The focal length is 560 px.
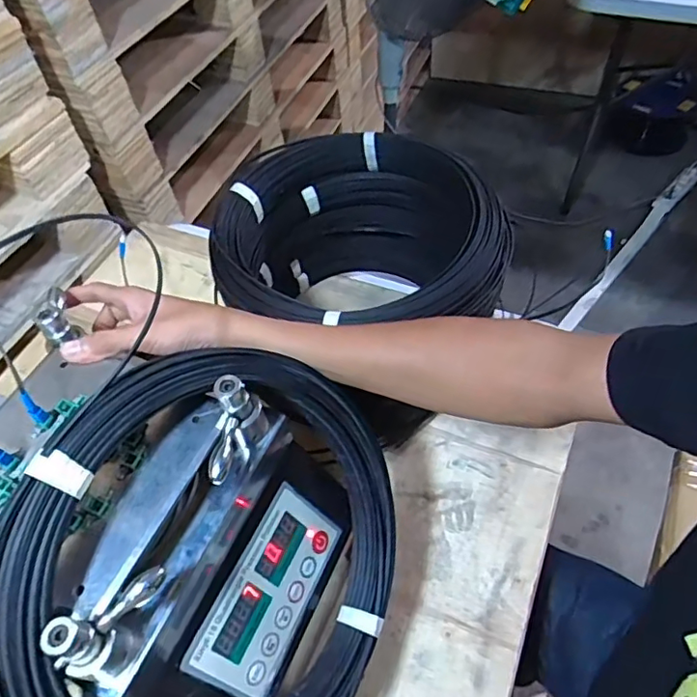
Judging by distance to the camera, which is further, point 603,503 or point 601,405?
point 603,503

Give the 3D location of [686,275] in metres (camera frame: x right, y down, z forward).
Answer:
(1.131, -0.244, 1.879)

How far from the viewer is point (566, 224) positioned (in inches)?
79.01

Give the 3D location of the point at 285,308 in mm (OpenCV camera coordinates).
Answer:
(-61, -39, 541)

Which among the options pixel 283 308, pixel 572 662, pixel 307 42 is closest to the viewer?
pixel 283 308

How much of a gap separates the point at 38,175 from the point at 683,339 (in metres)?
0.919

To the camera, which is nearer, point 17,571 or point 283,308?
point 17,571

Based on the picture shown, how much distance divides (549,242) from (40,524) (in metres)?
1.834

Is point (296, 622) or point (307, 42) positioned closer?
point (296, 622)

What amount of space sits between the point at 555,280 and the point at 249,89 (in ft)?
3.662

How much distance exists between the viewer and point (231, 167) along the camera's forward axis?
4.375 feet

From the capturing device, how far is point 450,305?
0.532 meters

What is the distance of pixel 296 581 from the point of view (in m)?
0.480

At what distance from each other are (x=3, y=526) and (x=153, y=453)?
9.9 cm

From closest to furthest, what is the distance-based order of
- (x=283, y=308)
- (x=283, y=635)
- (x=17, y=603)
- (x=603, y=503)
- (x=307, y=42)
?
(x=17, y=603)
(x=283, y=635)
(x=283, y=308)
(x=603, y=503)
(x=307, y=42)

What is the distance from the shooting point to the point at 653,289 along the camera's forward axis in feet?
6.067

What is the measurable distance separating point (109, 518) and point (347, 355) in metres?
0.206

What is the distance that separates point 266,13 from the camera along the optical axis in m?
1.451

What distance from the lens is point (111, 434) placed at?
0.358 metres

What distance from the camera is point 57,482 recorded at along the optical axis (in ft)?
1.097

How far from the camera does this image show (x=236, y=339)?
0.466 metres

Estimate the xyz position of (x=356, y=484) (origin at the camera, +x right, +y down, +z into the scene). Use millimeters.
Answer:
(7, 124, 513)

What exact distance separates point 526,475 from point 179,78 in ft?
3.249
